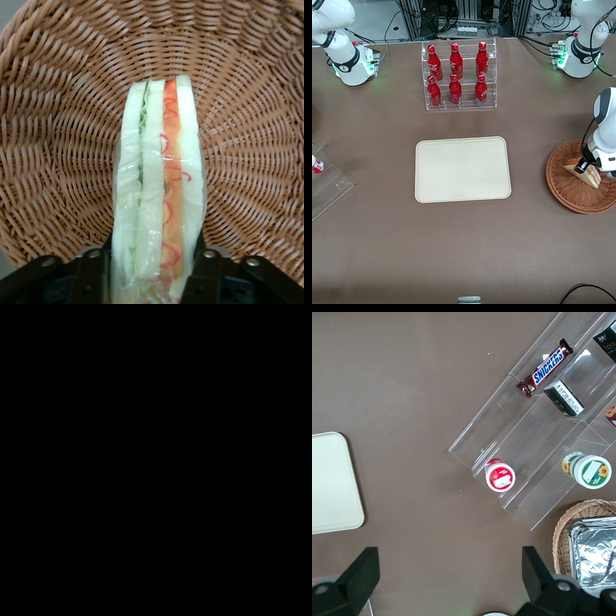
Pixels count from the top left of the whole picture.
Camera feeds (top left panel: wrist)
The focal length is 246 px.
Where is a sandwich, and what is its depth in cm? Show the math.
Pixel: (160, 177)
Endpoints: (113, 188), (205, 191)
Apparent span = sqrt((205 - 113)**2 + (191 - 188)**2) = 92 px
True span ~ 5.1 cm
Distance from the camera = focal length * true span / apparent span = 246 * 5.1 / 92 = 13.6 cm
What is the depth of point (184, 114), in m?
0.15
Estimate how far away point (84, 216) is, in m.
0.22
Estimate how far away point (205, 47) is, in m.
0.20
